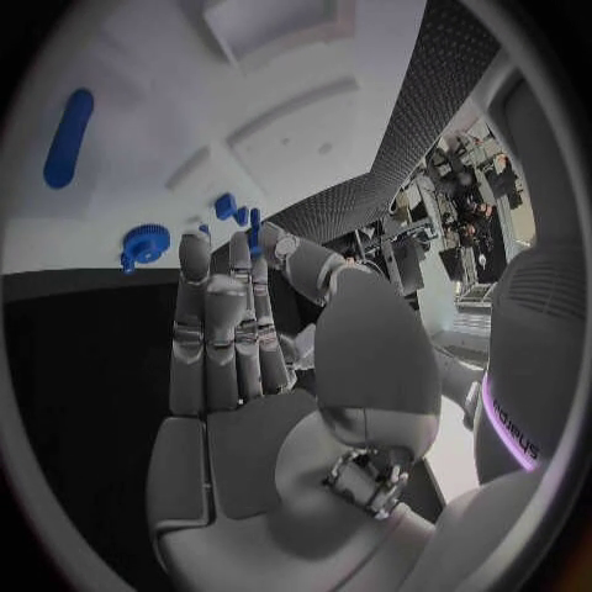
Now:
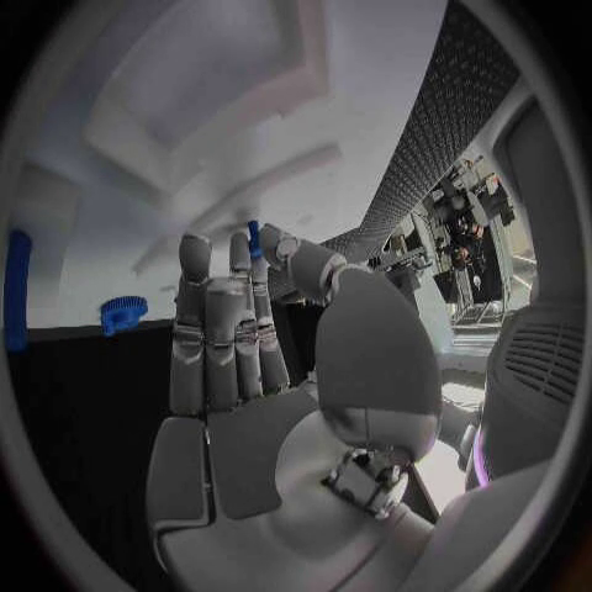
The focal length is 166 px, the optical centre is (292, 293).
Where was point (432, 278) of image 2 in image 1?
[437, 253]
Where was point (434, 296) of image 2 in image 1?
[439, 272]
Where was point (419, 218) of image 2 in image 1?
[426, 193]
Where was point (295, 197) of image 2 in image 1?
[319, 121]
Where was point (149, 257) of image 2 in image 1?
[184, 167]
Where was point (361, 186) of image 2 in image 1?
[373, 123]
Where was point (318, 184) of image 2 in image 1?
[339, 111]
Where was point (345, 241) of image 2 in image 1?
[355, 191]
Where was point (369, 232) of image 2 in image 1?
[378, 182]
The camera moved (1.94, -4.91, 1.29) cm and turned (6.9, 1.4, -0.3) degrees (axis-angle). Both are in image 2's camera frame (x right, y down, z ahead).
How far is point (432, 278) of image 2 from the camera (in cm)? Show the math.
In image 1: (437, 253)
Lens distortion: too large to triangulate
Depth ≈ 237.7 cm
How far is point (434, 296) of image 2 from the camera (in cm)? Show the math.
In image 1: (439, 272)
Lens distortion: too large to triangulate
Depth ≈ 237.9 cm
